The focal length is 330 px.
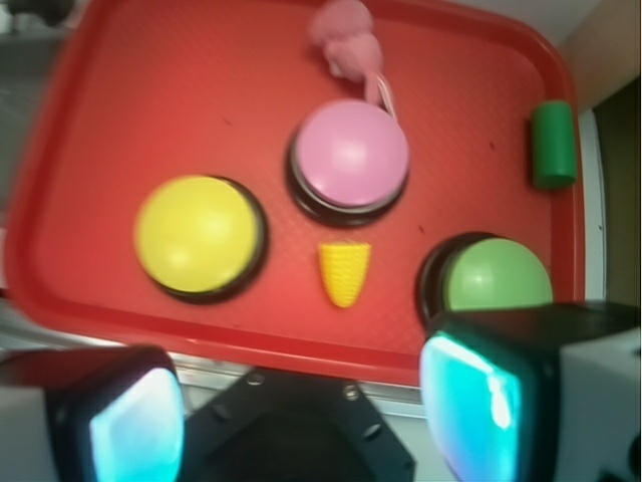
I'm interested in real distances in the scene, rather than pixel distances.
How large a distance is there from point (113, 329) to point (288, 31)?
0.844 feet

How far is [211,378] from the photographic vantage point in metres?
0.216

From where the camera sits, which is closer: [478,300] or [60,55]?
[478,300]

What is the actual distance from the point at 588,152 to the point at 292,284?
27.3 centimetres

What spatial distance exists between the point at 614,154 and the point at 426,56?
17.5cm

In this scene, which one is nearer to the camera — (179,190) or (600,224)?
(179,190)

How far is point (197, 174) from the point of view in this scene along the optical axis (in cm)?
23.7

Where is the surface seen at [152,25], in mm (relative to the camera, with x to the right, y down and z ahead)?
(-124, -179, 255)

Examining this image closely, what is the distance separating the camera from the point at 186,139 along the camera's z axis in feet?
0.790

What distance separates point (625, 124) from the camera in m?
0.236

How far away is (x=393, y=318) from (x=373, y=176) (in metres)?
0.097

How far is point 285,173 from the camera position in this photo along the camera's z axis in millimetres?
232

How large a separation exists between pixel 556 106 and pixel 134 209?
31.5 centimetres

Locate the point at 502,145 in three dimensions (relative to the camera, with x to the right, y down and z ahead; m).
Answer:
(0.152, -0.078, 0.248)

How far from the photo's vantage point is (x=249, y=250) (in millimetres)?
198

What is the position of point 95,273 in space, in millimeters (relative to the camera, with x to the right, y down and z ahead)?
(-144, 19, 222)

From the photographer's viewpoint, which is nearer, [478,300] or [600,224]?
[478,300]

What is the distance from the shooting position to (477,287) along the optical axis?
0.196 metres

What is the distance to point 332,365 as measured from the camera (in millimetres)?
207

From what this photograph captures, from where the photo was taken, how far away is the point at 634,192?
22.6 cm

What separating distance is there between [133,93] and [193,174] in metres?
0.082
